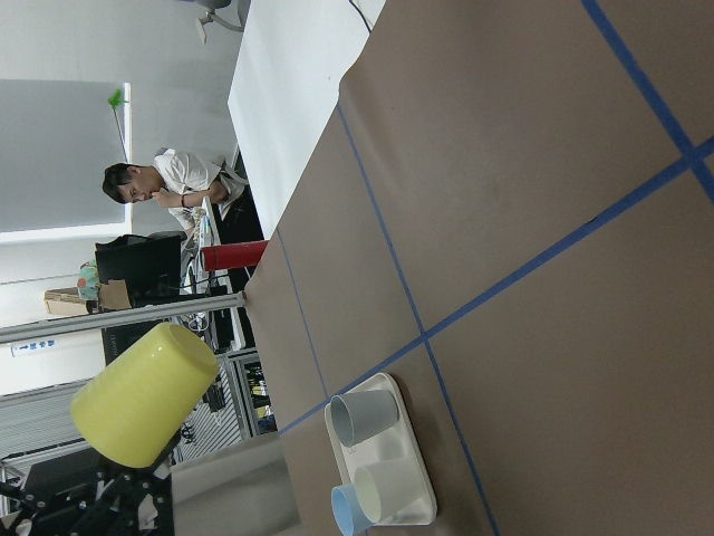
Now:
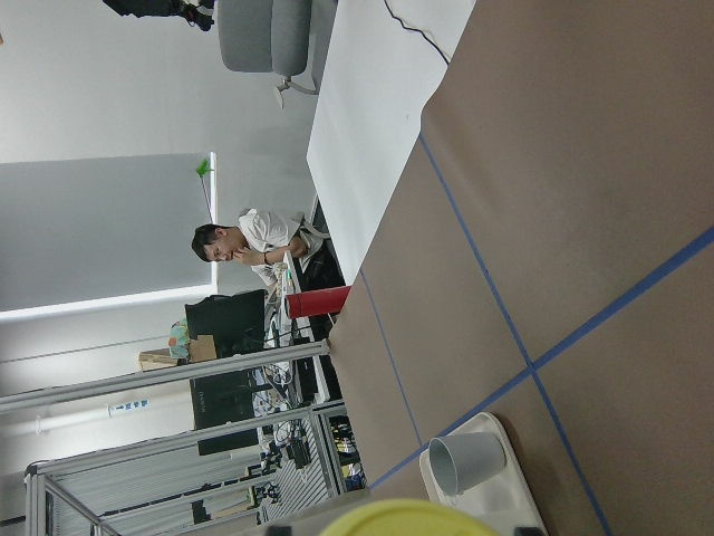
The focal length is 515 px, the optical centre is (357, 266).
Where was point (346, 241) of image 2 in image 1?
[265, 195]
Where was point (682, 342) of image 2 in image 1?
[543, 326]
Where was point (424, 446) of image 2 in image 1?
[328, 399]
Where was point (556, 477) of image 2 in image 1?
[438, 432]
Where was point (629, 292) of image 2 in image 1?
[507, 278]
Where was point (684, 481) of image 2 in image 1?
[536, 441]
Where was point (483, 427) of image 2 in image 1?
[380, 385]
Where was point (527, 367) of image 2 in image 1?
[420, 335]
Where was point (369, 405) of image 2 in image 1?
[281, 358]
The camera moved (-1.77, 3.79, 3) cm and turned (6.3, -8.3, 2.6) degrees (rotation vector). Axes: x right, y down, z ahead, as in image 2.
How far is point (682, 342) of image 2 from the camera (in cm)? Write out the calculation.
Match in image 1: (543, 326)
Lens distortion: small
With the camera's turn undone = (543, 326) rotated by (-6.3, 8.3, -2.6) degrees = (642, 379)
Disparity in x = 642 - 682 = -40 px
Pixels from centre = 642 - 357 = 285 px
Depth = (focal length * move right - pixels from centre * move ahead) / disparity = (515 * (-1.77) - 285 * 3) / (-40) = (-911.55 - 855) / (-40) = -1766.55 / (-40) = 44.2 cm
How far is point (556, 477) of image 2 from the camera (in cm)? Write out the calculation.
Match in image 1: (438, 432)
Lens distortion: small
With the camera's turn undone = (438, 432) rotated by (-6.3, 8.3, -2.6) degrees = (532, 499)
Disparity in x = 532 - 556 = -24 px
Pixels from centre = 532 - 357 = 175 px
Depth = (focal length * move right - pixels from centre * move ahead) / disparity = (515 * (-1.77) - 175 * 3) / (-24) = (-911.55 - 525) / (-24) = -1436.55 / (-24) = 59.9 cm
